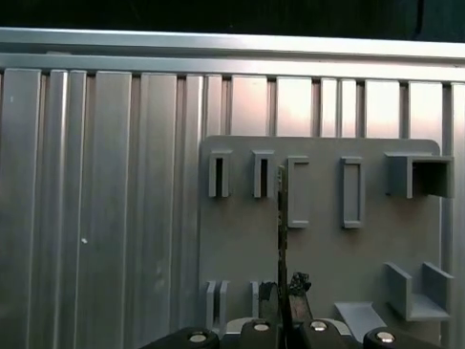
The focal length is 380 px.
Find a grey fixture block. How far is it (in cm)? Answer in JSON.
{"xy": [426, 172], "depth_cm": 32.2}
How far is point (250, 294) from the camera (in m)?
0.320
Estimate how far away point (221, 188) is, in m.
0.307
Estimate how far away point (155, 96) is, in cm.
32.9
